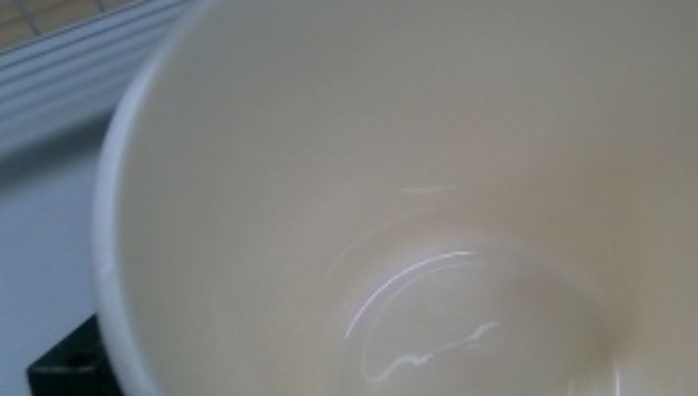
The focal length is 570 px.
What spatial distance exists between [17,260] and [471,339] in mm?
135

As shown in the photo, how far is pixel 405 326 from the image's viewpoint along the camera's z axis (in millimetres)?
129

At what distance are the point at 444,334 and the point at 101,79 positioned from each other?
16.4 centimetres

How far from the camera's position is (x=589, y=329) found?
0.120 meters

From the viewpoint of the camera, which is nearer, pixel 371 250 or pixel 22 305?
pixel 371 250

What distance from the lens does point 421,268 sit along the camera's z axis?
13.6 cm

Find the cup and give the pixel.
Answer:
[531,224]

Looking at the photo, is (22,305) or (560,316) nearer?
(560,316)

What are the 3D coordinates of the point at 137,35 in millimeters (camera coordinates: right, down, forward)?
(-80, -62, 237)

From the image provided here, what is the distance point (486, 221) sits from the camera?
0.132m

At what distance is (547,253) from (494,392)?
0.036 metres

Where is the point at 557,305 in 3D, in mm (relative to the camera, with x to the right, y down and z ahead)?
(48, 25, 125)

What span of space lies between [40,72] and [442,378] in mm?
191

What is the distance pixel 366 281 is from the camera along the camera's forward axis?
0.131 metres

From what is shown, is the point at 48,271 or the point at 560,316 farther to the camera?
the point at 48,271

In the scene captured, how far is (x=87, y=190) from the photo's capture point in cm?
19.3

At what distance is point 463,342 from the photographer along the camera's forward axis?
12.4 centimetres

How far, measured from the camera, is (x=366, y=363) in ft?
0.404
